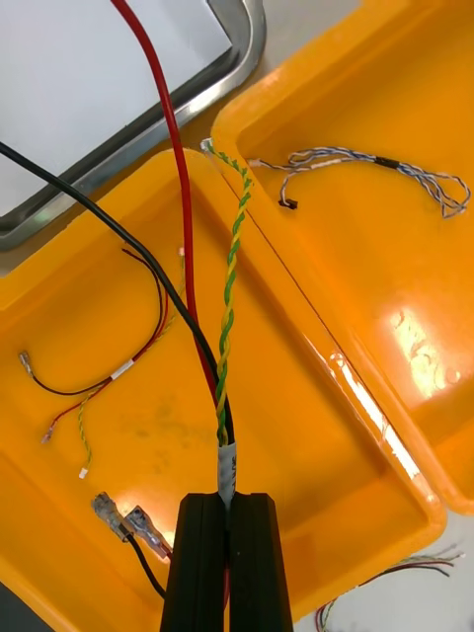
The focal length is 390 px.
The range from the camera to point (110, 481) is 35 cm.
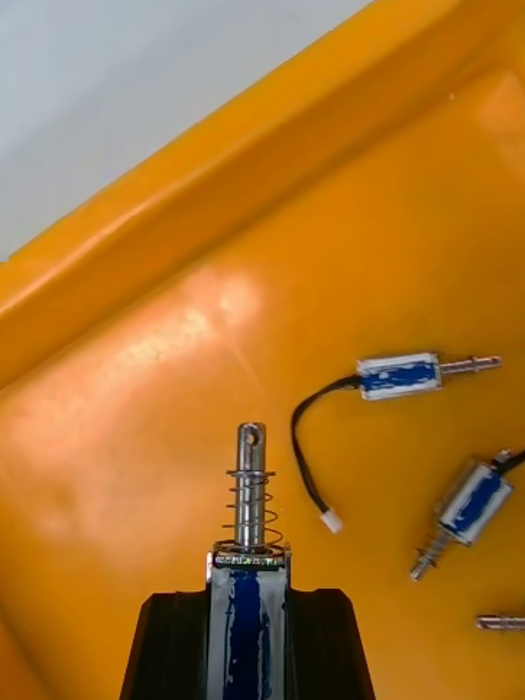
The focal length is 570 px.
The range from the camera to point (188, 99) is 24 cm.
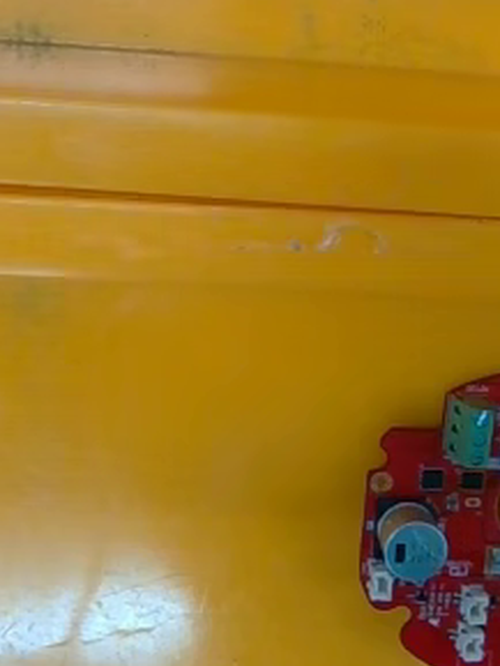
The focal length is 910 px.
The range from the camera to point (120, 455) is 24 cm.
